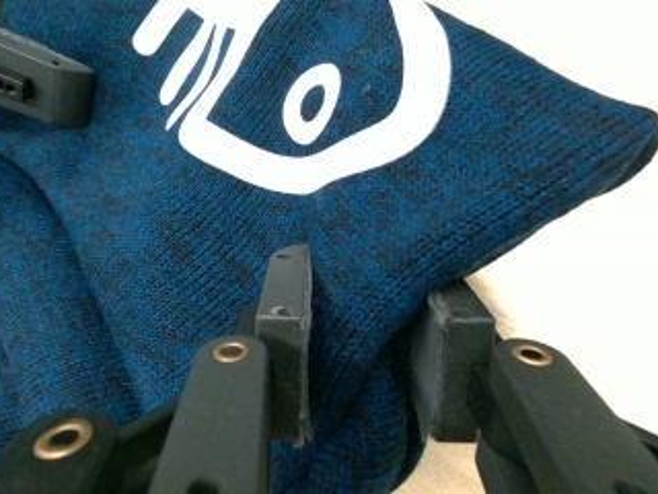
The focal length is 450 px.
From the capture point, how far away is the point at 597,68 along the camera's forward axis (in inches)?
7.43

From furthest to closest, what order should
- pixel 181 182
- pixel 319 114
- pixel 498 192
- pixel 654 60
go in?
pixel 654 60, pixel 181 182, pixel 319 114, pixel 498 192

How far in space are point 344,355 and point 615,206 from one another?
13.3 cm

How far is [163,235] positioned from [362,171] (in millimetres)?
65

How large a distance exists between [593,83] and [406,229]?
6.14 inches

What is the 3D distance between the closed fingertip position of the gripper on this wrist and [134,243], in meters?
0.064

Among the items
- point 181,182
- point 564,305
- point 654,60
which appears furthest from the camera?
point 654,60

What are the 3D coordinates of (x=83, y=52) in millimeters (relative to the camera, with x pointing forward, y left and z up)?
(167, 94, 75)

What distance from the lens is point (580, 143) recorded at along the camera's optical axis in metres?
0.071

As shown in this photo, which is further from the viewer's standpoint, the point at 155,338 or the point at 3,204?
the point at 3,204

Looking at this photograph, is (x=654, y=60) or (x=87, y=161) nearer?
(x=87, y=161)

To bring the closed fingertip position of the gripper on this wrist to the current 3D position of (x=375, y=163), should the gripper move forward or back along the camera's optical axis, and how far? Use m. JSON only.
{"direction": "back", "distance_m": 0.022}

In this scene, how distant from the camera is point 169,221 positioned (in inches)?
4.98

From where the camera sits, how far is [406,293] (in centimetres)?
7.7

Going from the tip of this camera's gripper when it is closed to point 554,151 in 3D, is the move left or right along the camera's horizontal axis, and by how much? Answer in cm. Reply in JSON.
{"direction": "right", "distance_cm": 3.2}

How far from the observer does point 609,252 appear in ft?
0.512

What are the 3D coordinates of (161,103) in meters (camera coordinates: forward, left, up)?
(0.152, 0.058, 0.050)

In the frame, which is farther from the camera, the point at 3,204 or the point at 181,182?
the point at 3,204

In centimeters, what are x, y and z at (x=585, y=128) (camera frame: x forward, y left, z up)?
(7.1, -4.0, 1.9)

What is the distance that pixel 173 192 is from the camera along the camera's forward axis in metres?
0.131

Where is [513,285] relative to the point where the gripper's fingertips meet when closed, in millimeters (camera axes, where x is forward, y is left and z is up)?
(46, -60, -7)

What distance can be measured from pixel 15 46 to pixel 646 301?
223mm

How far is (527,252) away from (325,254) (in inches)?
4.03

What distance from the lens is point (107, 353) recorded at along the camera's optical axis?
115mm

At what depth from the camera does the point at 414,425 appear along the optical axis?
8.8 cm

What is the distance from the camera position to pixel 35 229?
14.7cm

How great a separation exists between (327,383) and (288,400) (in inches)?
0.58
